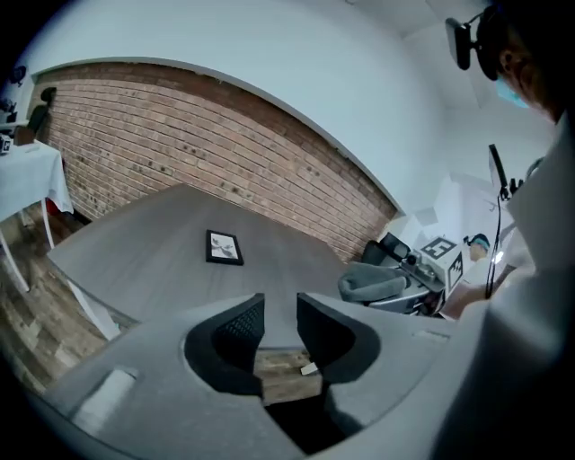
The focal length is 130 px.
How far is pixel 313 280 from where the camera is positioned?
0.526 meters

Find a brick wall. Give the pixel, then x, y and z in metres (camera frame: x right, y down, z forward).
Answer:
(224, 152), at (-0.383, -0.478, 0.736)

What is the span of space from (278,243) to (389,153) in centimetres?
109.4

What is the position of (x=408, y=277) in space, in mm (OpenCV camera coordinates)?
(211, 83, 180)

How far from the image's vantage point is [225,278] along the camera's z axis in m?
0.326

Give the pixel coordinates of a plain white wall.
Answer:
(269, 54)

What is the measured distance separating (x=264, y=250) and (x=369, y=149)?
97.7 centimetres

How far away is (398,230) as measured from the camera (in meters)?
1.227

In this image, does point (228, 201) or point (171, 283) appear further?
point (228, 201)

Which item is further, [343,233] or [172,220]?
[343,233]

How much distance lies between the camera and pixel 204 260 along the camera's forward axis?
1.114ft

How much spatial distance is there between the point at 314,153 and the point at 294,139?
0.566 ft

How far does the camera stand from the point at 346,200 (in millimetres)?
1083

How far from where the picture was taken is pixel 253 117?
0.688 m

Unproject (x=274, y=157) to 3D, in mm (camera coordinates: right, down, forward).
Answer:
(-75, -466, 825)

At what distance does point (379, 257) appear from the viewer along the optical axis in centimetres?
118.5

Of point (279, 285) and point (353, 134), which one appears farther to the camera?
point (353, 134)

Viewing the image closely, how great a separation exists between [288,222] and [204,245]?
2.337ft

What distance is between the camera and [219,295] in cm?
27.7
